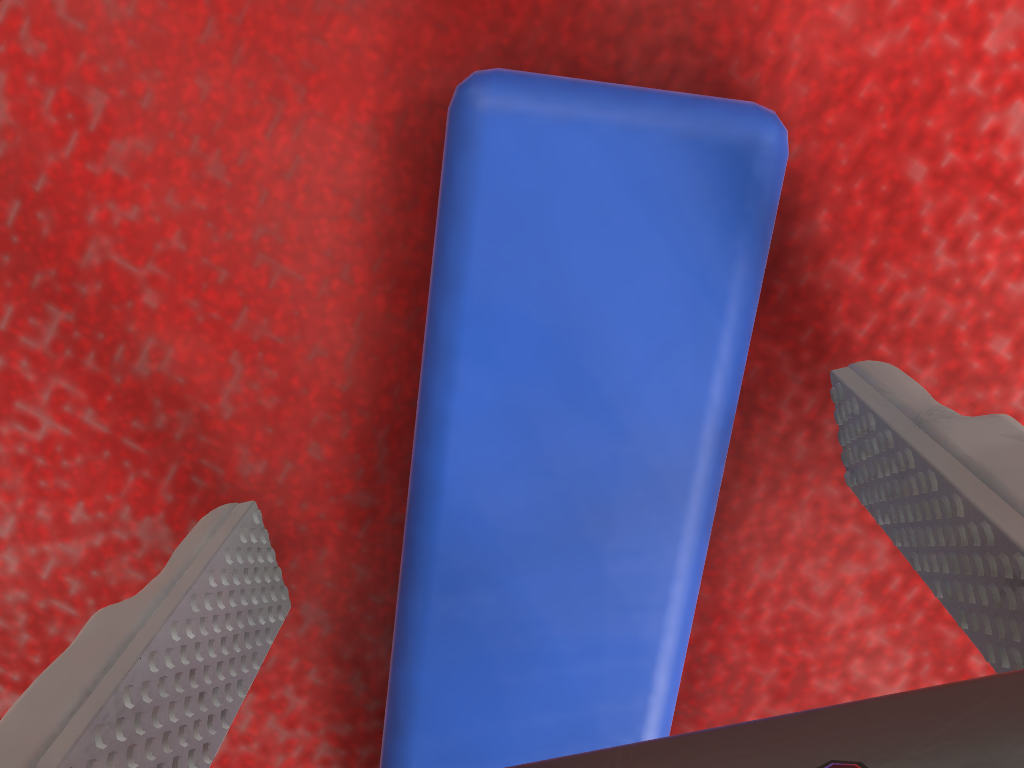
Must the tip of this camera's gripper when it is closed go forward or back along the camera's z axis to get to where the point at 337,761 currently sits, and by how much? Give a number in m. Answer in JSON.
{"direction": "forward", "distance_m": 0.032}

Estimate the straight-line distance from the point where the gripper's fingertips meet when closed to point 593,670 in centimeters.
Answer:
3.7

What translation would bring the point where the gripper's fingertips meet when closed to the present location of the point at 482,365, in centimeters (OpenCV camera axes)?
(-1.2, -2.4, -1.2)

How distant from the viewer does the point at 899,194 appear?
17.7cm

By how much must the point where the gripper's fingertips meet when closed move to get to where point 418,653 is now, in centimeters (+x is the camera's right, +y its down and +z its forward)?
(-2.5, 3.2, 0.6)

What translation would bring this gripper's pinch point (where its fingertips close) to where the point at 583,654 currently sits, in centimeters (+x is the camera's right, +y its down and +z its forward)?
(0.7, 3.2, 0.4)

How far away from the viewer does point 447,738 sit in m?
0.195

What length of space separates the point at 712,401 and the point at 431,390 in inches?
2.01

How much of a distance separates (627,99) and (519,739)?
12.6cm

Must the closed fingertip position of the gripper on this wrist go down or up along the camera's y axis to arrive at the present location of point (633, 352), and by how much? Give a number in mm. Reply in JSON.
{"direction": "up", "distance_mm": 27}

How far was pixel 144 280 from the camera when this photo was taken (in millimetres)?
186

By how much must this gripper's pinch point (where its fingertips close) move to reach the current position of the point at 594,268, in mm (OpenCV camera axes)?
(7, -41, -18)

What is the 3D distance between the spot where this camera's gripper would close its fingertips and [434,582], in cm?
2.8

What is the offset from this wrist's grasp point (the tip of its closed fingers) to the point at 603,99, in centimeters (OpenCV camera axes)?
(0.8, -6.9, -2.4)

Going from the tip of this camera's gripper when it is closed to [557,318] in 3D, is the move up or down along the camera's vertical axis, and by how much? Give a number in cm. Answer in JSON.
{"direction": "up", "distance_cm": 3.3}

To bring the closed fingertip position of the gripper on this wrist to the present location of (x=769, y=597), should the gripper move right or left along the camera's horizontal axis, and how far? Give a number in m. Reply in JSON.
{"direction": "right", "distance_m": 0.047}

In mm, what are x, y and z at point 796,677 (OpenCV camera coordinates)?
(61, 63, 206)

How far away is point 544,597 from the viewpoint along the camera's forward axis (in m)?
0.185

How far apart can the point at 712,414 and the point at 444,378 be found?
4.9 centimetres

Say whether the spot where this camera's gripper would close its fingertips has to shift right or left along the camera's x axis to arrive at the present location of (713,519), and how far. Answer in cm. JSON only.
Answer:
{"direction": "right", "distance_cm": 3.2}
